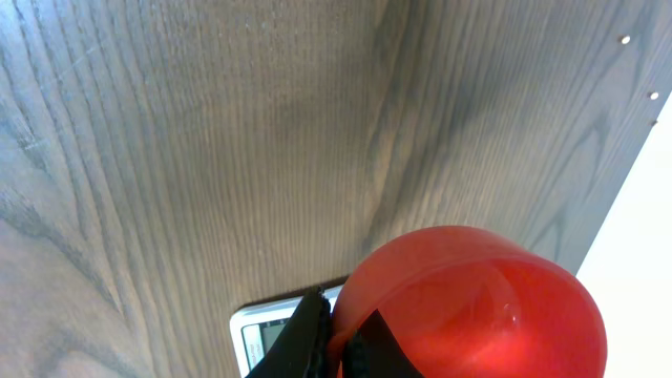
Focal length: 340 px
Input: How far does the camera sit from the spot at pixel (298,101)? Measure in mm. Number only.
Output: 202
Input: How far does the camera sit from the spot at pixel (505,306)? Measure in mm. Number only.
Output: 109
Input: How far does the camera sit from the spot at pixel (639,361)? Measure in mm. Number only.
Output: 427
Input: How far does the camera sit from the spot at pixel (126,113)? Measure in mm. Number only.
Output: 171
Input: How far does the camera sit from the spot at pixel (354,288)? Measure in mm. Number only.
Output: 85
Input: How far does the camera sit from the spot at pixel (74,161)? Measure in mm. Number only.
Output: 172
